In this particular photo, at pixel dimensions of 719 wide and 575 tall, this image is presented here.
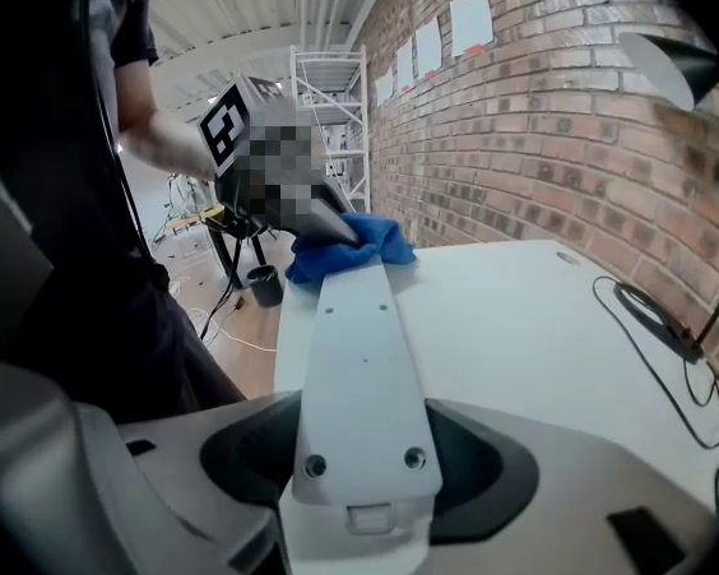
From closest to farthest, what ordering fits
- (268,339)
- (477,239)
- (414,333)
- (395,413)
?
(395,413) < (414,333) < (477,239) < (268,339)

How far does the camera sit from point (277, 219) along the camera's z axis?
0.173 m

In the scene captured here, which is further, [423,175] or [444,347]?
[423,175]

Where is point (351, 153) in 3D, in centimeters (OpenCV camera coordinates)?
(-8.5, -124.0, 159.7)

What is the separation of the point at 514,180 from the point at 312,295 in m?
0.631

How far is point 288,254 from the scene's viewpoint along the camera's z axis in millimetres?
2196

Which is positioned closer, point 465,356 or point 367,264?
point 465,356

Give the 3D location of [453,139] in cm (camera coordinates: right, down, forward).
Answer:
(36.3, -59.2, 61.4)

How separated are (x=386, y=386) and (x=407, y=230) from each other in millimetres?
1223

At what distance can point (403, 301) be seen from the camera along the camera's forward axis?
191 millimetres

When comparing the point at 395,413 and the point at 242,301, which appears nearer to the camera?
the point at 395,413

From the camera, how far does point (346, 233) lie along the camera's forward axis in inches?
7.06

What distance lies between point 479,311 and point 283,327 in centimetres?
19.0

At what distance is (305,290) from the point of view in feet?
0.704

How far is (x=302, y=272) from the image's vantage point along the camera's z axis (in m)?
0.183

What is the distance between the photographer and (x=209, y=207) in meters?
1.161

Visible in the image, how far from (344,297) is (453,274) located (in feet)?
0.536

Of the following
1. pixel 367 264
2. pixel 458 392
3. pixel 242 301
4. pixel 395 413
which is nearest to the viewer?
pixel 395 413

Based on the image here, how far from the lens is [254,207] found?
6.52 inches

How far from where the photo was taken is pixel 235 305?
55.54 inches

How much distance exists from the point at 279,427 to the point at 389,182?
1518 mm

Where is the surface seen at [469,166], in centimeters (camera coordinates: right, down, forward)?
(39.3, -44.5, 57.8)

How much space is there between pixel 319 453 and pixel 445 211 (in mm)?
916
